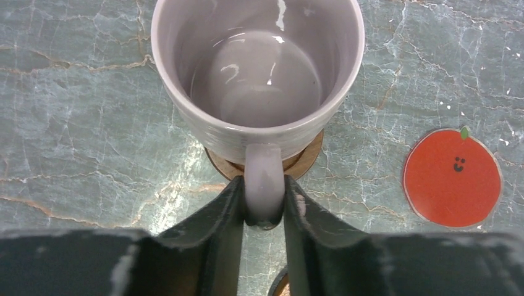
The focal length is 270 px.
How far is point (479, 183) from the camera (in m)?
0.220
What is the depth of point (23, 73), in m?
0.186
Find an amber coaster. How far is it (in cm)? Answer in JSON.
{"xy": [297, 164], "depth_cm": 20.3}
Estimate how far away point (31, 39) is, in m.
0.186
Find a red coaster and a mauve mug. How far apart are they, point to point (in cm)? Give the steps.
Red coaster: at (452, 178), depth: about 21.7 cm
Mauve mug: at (257, 58), depth: about 16.6 cm
Difference across the image: about 17.8 cm
Depth difference = 21.7 - 16.6 = 5.1 cm
Total distance = sqrt(difference across the image^2 + depth difference^2) = sqrt(17.8^2 + 5.1^2) = 18.5 cm
